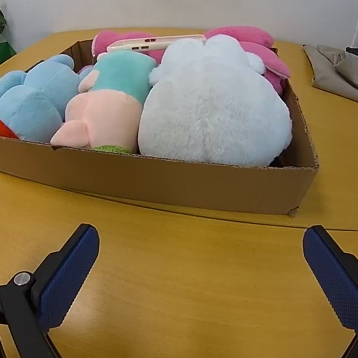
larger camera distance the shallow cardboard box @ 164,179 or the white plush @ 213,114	The shallow cardboard box.
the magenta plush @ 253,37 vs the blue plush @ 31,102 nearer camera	The blue plush.
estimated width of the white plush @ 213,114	5.5 in.
